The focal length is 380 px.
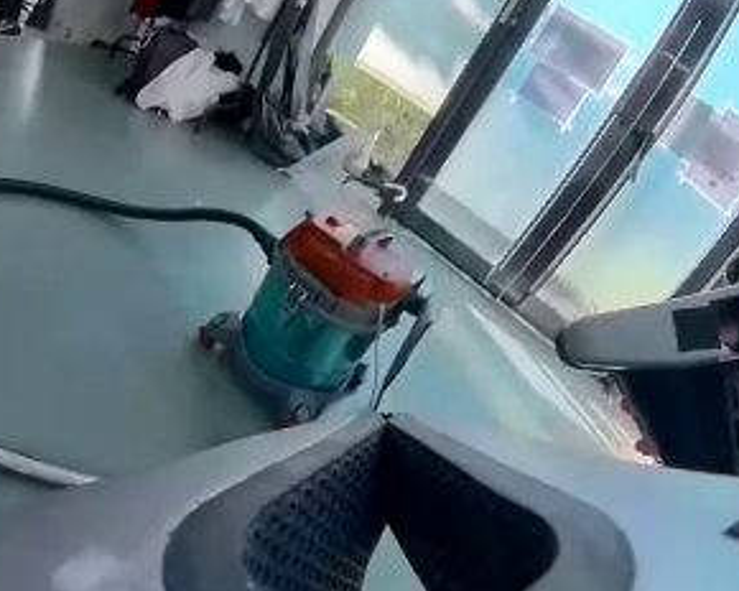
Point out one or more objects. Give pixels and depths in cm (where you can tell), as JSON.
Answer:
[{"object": "vacuum cleaner", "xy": [317, 301], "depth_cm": 74.4}, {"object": "wand", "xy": [24, 459]}]

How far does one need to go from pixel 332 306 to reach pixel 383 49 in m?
1.893

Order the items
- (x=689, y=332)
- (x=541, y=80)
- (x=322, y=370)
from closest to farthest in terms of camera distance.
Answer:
(x=689, y=332) < (x=322, y=370) < (x=541, y=80)

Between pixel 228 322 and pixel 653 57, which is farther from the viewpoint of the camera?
pixel 653 57

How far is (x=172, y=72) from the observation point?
1.577m

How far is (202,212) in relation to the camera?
1.002 metres

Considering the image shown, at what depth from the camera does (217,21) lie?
183.9 cm

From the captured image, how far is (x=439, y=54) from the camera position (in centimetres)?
182.9

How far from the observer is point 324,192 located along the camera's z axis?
1.918 m

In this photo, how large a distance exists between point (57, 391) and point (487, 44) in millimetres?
2164

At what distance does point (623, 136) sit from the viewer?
5.057 ft

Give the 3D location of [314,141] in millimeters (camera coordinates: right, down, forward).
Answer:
(-346, -952, 2256)

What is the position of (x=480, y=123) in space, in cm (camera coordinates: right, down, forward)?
(58.6, -89.0, 184.2)

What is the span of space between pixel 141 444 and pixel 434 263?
1.660 metres

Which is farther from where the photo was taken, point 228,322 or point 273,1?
point 273,1

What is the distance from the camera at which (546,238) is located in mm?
1862

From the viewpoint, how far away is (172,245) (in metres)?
1.112

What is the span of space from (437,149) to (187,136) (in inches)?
51.53
